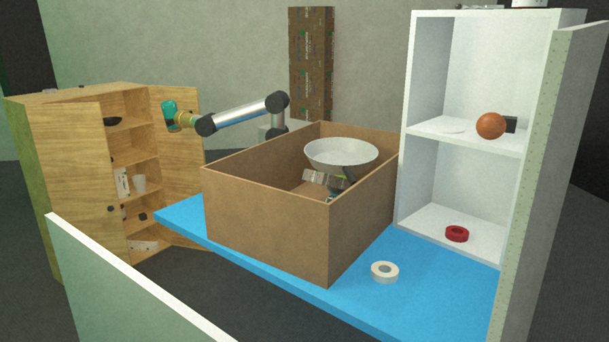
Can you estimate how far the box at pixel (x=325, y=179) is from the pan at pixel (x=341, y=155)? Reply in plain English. Best guess: 0.158 metres.
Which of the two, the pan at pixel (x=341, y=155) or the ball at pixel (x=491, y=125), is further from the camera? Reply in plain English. The pan is deeper.
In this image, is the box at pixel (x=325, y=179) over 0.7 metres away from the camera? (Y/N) Y
